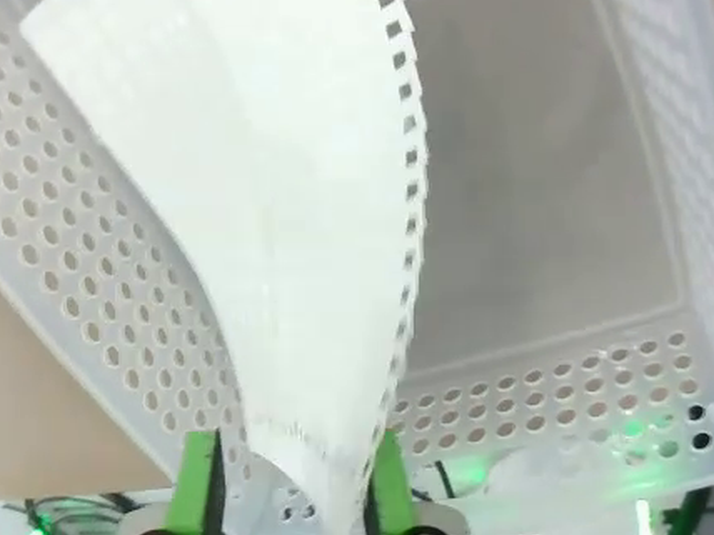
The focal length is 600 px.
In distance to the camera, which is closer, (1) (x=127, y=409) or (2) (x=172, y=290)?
(1) (x=127, y=409)

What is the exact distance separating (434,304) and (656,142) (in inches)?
4.23

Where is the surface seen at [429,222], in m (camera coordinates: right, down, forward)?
(0.027, -0.017, 0.222)

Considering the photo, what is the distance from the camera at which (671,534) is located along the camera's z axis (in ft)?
1.47

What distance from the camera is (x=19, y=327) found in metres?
0.30

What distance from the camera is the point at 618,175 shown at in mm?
195

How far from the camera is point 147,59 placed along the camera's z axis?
199 mm

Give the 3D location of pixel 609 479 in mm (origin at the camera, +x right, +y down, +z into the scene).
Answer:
(90, 73, 191)

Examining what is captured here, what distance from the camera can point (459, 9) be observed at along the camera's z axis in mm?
175

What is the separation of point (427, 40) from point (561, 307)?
11.5 cm

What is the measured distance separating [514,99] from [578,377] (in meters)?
0.11

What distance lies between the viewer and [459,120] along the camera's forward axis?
19.7cm

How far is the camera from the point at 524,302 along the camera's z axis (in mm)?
234

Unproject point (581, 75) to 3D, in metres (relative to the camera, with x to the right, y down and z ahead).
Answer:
(0.072, -0.061, 0.178)

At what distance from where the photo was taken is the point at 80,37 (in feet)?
0.65

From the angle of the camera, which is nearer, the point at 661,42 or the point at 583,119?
the point at 661,42

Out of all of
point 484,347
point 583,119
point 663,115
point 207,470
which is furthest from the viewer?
point 484,347

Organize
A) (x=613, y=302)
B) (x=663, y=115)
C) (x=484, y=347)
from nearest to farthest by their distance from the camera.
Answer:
(x=663, y=115) → (x=613, y=302) → (x=484, y=347)

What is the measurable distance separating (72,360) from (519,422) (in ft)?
0.54

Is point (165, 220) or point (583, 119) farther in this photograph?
point (165, 220)

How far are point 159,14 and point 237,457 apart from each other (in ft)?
0.59

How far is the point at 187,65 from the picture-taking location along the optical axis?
19.8 centimetres
